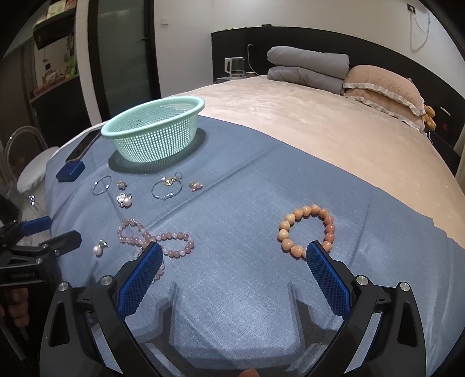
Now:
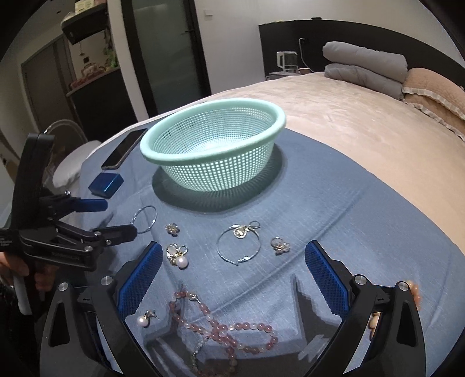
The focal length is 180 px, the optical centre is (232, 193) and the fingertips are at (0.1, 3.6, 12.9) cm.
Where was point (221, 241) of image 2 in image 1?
[155, 187]
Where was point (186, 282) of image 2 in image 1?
[130, 215]
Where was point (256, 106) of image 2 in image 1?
[186, 100]
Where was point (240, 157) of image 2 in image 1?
[168, 128]
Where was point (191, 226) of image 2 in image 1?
[135, 182]
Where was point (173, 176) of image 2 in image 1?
[123, 150]
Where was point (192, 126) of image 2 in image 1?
[139, 119]
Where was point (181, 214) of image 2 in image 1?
[129, 176]
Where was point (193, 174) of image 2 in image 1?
[136, 144]
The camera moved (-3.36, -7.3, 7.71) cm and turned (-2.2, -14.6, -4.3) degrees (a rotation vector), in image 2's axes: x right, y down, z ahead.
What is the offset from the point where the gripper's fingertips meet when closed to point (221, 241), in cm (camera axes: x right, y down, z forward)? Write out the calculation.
In image 1: (155, 187)
Lens distortion: small
Corrected for the turn = (155, 187) rotated by (2.2, 14.6, 4.3) degrees = (206, 177)
Shift in y = 177 - 241 = -64 px
Pixels from centre = 177 - 193 = -16 px
Depth = (focal length * move down - pixels from centre * move ahead) / shift = (180 * (-7.3) - (-16) * 7.71) / (-64) = (-1314 - (-123.36)) / (-64) = -1190.64 / (-64) = 18.6 cm
Right of the camera = (x - centre x) * depth / focal length = (221 - 232) * 18.6 / 180 = -1.1 cm
Down from the camera = (y - centre y) * depth / focal length = (241 - 193) * 18.6 / 180 = 5.0 cm
Offset = (right, down, depth) - fingertips = (-1.1, 5.0, 18.6) - (0.1, 3.6, 12.9) = (-1.2, 1.4, 5.7) cm
Would the fingertips close on that exact spot? no
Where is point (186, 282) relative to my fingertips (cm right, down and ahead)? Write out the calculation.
In image 1: (130, 215)
Lens distortion: too large to triangulate
Estimated depth ≈ 15.1 cm
Right of the camera ≈ -4.3 cm
Down from the camera ≈ 8.5 cm
Offset = (right, down, depth) - fingertips = (-4.3, 8.5, 15.1) - (0.1, 3.6, 12.9) = (-4.4, 4.9, 2.2) cm
Would the fingertips close on that exact spot? no
